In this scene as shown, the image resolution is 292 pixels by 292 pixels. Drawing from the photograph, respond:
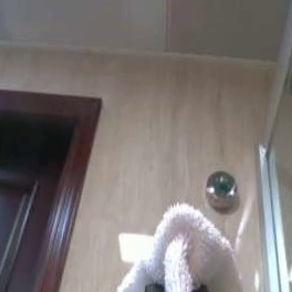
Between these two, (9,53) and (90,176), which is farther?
(9,53)

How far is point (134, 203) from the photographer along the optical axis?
1.025 meters

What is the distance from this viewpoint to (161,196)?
1035mm

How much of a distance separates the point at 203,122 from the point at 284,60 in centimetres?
34.2

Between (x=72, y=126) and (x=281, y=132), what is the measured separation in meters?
0.656

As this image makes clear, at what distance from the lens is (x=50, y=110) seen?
1214 mm

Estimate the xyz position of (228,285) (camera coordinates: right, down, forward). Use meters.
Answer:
(0.049, 0.063, 0.208)

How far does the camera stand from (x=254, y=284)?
0.880m

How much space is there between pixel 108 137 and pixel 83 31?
1.231 feet

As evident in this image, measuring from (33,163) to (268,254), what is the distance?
804 millimetres

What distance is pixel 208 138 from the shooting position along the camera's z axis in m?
1.151

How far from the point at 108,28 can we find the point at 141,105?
268 millimetres

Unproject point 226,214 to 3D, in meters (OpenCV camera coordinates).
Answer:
(0.226, 0.146, 0.994)

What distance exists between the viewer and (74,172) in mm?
1080

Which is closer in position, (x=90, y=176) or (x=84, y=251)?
(x=84, y=251)

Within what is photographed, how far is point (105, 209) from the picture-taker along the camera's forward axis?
3.332 ft

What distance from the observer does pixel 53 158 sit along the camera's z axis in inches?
48.99

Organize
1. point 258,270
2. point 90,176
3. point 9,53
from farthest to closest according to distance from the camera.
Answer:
point 9,53 → point 90,176 → point 258,270

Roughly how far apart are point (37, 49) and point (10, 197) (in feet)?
1.557

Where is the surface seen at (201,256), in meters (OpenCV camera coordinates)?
(0.032, 0.048, 0.203)

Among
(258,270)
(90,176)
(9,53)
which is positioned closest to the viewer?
(258,270)

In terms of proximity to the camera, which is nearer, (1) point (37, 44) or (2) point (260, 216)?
(2) point (260, 216)

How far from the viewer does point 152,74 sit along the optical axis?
1327 mm
